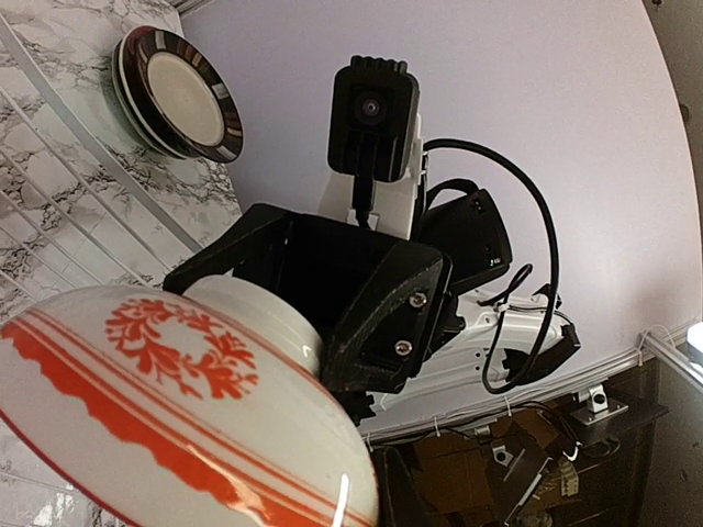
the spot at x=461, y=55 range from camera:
22.2 in
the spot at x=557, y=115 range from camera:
22.5 in
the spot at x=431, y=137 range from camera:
24.0 in
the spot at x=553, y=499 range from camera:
92.3 in
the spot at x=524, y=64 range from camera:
21.8 in
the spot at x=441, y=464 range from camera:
83.4 in
